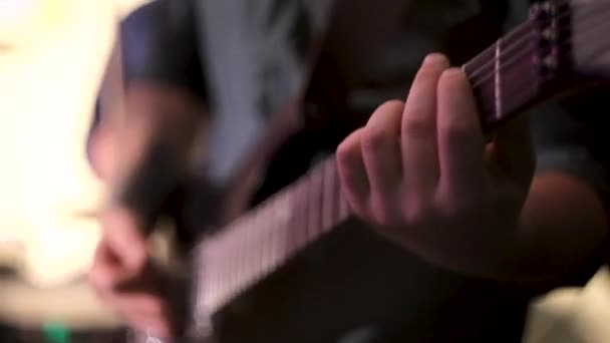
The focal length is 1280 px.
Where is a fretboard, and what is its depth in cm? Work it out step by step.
Position in the image: (324, 194)
Edge pixels: (198, 290), (535, 49)
Size in the image = sqrt((535 - 198)^2 + (290 - 49)^2) = 414 px
True size ≈ 28.3 cm
Distance from the camera = focal length * true size / size in the image = 1280 * 28.3 / 414 = 87.5 cm
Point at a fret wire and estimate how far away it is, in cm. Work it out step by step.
Position in the image: (328, 195)
Edge pixels: (327, 230), (329, 158)
Size in the image = sqrt((329 - 327)^2 + (230 - 158)^2) = 72 px
True size ≈ 4.6 cm
Distance from the camera = focal length * true size / size in the image = 1280 * 4.6 / 72 = 81.8 cm
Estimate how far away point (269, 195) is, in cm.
94.4
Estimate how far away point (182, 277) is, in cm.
103.5
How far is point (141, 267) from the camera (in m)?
1.018
